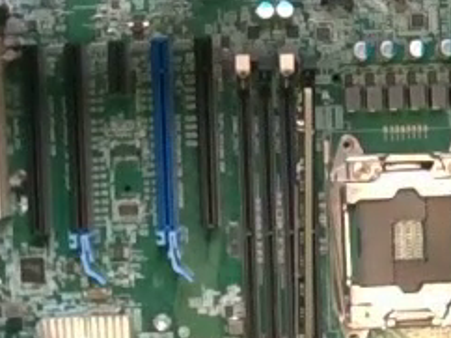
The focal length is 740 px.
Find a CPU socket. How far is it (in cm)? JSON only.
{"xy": [407, 211], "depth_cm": 36.0}
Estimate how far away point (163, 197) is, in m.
0.35
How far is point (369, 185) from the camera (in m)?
0.36
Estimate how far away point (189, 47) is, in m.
0.36
